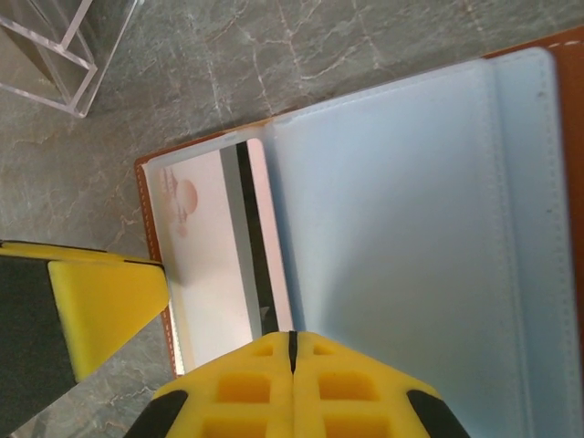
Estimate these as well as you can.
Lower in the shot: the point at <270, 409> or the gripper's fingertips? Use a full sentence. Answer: In the shot, the point at <270, 409> appears lower than the gripper's fingertips.
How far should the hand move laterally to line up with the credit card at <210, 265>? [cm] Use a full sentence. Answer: Measured left/right from the fingertips, the credit card at <210, 265> sits 3.0 centimetres to the left.
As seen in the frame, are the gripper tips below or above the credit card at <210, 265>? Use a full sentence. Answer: In the frame, the gripper tips are below the credit card at <210, 265>.
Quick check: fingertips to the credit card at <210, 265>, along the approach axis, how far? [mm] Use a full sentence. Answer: Depth-wise, along the approach, the credit card at <210, 265> lies in front of the fingers by 37 millimetres.
